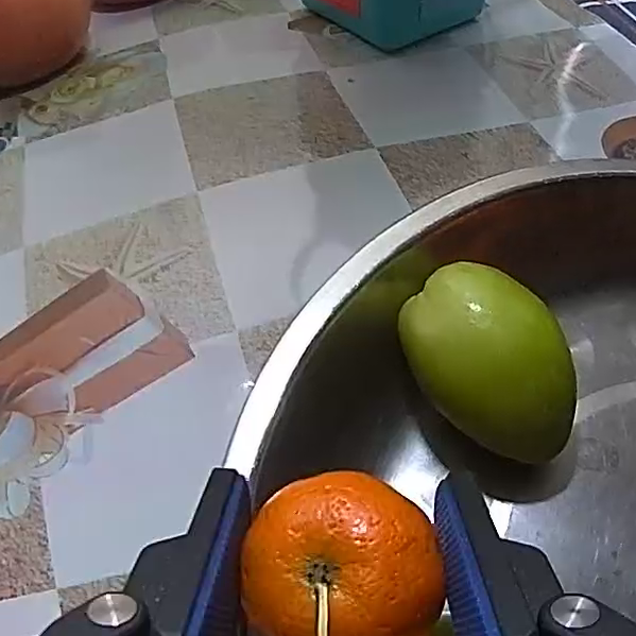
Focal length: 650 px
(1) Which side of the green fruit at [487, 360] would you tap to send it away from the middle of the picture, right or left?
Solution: Left
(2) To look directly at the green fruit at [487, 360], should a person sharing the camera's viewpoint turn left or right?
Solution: Right
